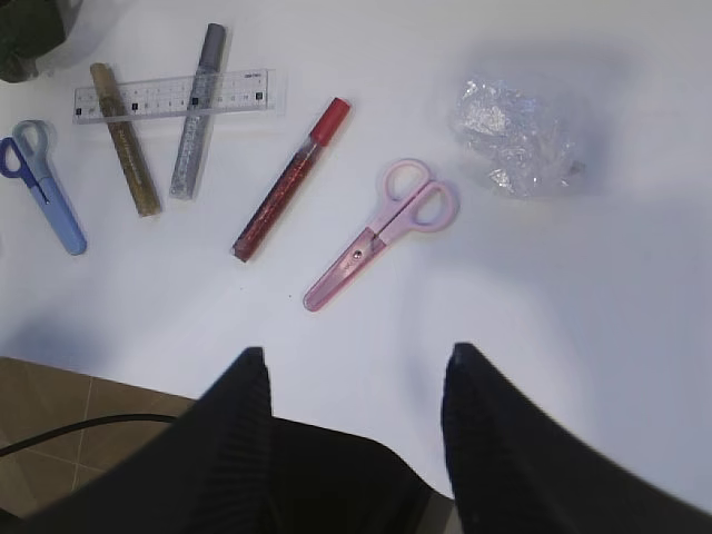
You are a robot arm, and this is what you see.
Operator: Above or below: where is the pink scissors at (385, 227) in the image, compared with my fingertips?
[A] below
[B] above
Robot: [B] above
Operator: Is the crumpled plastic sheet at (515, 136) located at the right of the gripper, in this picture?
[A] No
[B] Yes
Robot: [B] Yes
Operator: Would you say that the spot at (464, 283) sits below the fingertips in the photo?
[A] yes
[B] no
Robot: [B] no
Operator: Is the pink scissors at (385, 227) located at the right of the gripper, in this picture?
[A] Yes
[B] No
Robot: [A] Yes
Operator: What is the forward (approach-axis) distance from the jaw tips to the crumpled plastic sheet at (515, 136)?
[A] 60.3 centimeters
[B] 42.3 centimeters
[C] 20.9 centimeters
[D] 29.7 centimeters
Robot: [C] 20.9 centimeters
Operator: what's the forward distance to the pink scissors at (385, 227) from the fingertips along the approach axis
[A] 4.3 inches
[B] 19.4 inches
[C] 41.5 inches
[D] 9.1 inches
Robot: [D] 9.1 inches
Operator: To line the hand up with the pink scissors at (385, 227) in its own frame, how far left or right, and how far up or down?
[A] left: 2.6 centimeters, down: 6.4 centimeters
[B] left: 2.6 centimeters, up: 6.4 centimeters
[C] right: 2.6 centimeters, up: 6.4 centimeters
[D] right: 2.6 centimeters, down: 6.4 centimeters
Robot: [D] right: 2.6 centimeters, down: 6.4 centimeters
